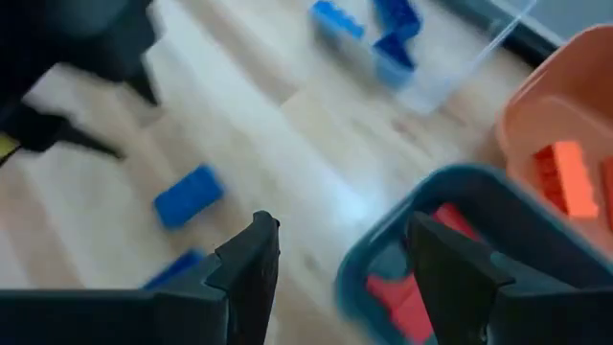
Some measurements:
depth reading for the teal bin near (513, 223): 23.2cm
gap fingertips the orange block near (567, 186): 23.9cm
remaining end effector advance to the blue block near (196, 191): 18.0cm
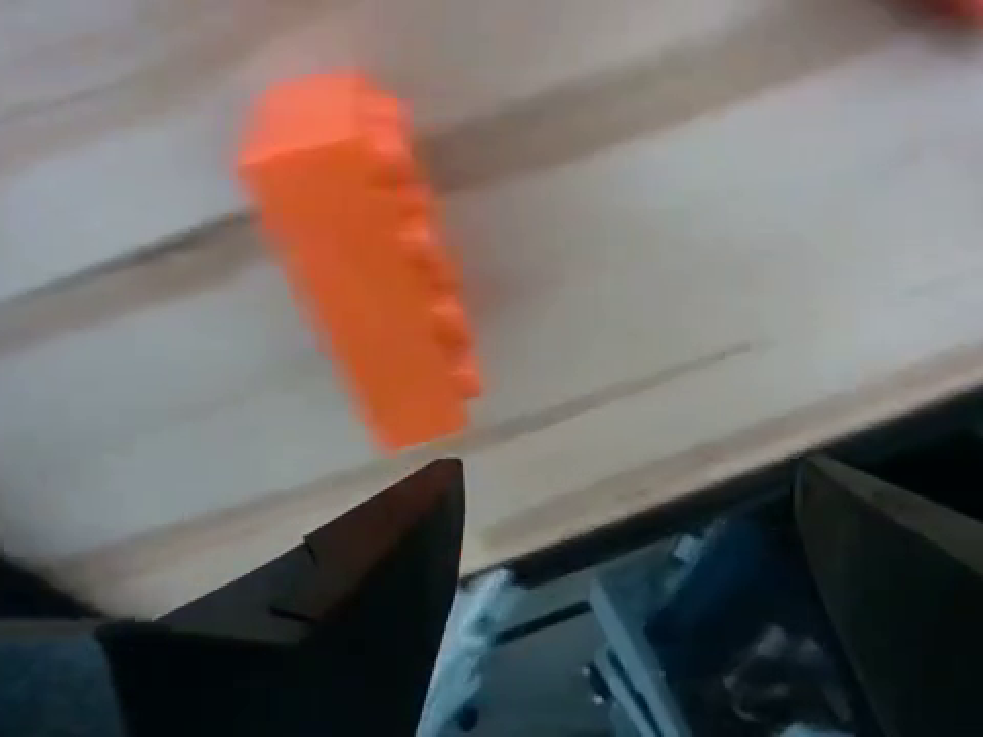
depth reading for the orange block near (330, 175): 9.4cm
